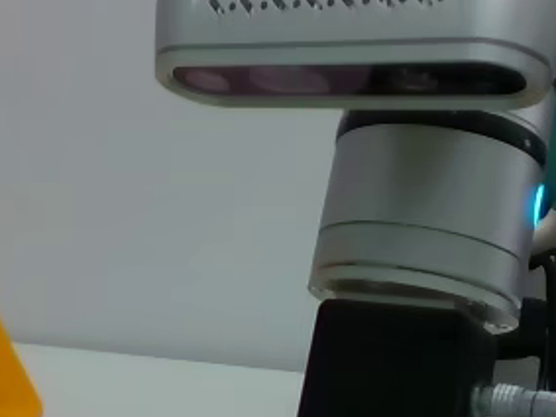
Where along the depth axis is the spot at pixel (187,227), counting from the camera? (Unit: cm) The camera is 79.6 centimetres from the spot at pixel (187,227).
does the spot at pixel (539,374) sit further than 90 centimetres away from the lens Yes
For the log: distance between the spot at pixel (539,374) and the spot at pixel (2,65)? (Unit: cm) roughly 171.5 centimetres
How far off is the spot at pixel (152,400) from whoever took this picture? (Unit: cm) It's about 69.7 centimetres away.
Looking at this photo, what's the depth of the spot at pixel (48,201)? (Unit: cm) The camera is 81.1 centimetres from the spot at pixel (48,201).
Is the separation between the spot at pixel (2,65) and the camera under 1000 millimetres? Yes
